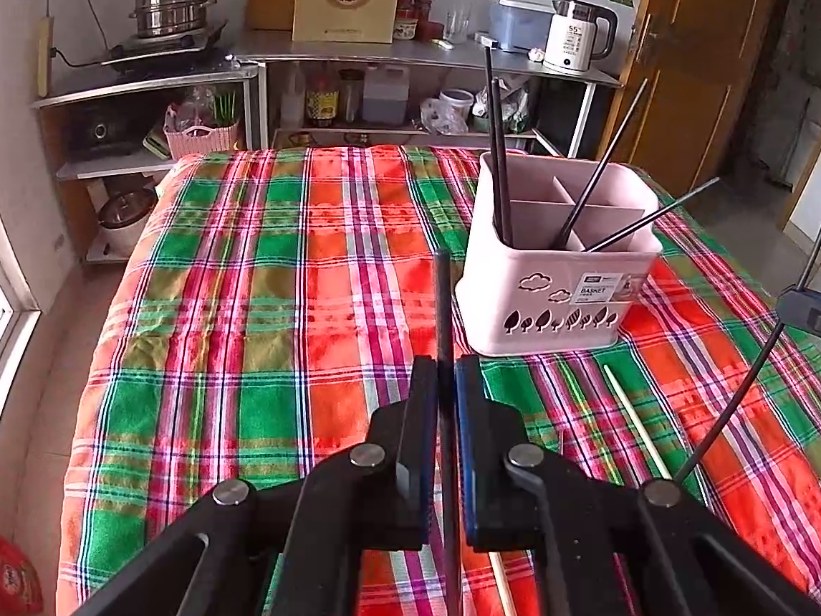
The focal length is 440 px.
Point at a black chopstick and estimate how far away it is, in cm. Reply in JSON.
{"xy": [563, 233], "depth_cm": 35.0}
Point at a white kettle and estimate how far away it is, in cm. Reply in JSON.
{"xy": [571, 51], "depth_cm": 121.3}
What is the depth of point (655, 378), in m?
0.36
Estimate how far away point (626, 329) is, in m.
0.41
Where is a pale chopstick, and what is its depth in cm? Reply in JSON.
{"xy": [639, 427], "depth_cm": 31.8}
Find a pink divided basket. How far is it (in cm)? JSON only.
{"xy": [527, 297], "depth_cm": 33.6}
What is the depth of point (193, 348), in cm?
30.9
